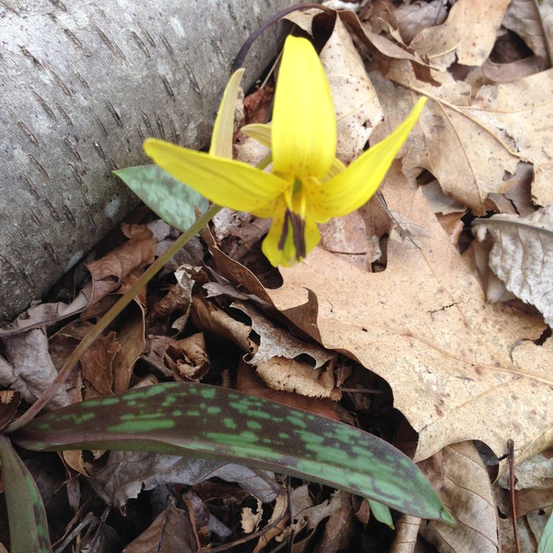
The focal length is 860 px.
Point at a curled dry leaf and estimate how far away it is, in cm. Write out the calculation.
Position in the image: (349, 94)
Edges: (336, 15), (359, 155)
Apparent size = sqrt((359 - 336)^2 + (155 - 15)^2) = 142 px
Real size ≈ 4.8 cm
Depth = focal length * real size / apparent size = 860 * 4.8 / 142 = 29.1 cm
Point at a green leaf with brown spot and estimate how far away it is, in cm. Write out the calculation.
Position in the image: (239, 441)
Edges: (18, 430), (426, 479)
Apparent size = sqrt((426 - 18)^2 + (479 - 430)^2) = 411 px
Real size ≈ 10.0 cm
Depth = focal length * real size / apparent size = 860 * 10.0 / 411 = 20.9 cm
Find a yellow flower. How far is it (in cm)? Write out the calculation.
Position in the image: (293, 160)
Edges: (175, 177), (415, 121)
Apparent size = sqrt((415 - 175)^2 + (177 - 121)^2) = 246 px
Real size ≈ 4.9 cm
Depth = focal length * real size / apparent size = 860 * 4.9 / 246 = 17.1 cm
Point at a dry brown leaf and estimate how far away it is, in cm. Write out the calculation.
Position in the image: (173, 471)
Edges: (96, 475), (273, 477)
Apparent size = sqrt((273 - 96)^2 + (477 - 475)^2) = 177 px
Real size ≈ 4.7 cm
Depth = focal length * real size / apparent size = 860 * 4.7 / 177 = 22.8 cm
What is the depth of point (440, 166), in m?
0.30
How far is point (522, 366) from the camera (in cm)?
26.1
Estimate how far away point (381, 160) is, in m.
0.17
